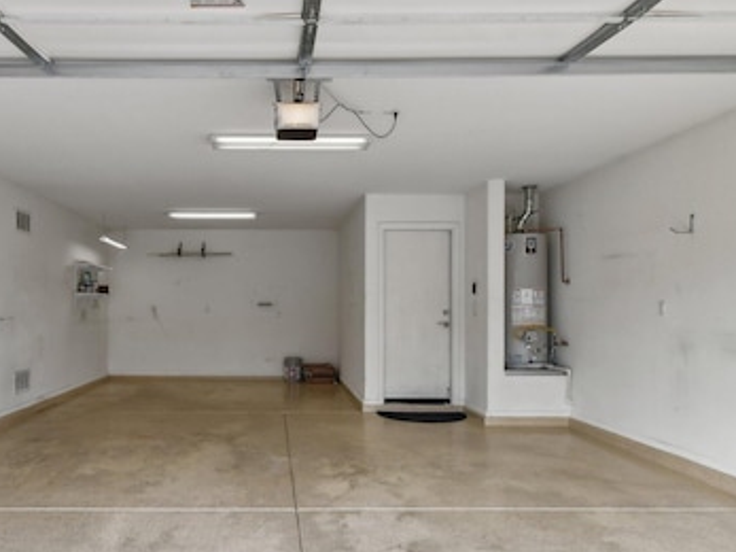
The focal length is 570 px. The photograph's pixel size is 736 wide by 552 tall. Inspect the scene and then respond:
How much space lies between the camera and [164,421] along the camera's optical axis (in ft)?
19.2

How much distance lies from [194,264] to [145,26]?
722cm

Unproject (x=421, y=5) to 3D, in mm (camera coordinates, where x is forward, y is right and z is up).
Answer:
(2560, 200, 1153)

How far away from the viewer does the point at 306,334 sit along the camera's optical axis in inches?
379

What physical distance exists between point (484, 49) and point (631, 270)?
3.00 m

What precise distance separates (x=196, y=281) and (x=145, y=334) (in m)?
1.27

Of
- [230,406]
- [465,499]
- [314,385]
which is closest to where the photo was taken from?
[465,499]

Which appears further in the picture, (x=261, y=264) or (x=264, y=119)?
(x=261, y=264)

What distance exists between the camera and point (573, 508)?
361cm

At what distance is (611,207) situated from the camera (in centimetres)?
561

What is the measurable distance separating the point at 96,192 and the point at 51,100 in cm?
300

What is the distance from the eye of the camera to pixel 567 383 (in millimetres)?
6162

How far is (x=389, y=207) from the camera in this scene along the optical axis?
22.3ft

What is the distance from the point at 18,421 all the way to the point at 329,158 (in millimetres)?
4222

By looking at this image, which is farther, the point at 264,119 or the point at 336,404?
the point at 336,404

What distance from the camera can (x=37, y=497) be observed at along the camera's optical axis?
130 inches

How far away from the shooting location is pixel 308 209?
760cm

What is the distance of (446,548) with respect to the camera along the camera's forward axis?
9.43 ft

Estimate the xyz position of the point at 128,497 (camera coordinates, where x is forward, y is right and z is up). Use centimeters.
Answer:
(339, -156, -143)

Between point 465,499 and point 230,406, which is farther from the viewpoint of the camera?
point 230,406

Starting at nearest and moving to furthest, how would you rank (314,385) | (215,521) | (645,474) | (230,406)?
1. (215,521)
2. (645,474)
3. (230,406)
4. (314,385)

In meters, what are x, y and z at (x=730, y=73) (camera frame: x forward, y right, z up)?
(3.41, 1.91, 1.08)

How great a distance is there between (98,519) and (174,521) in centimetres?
45
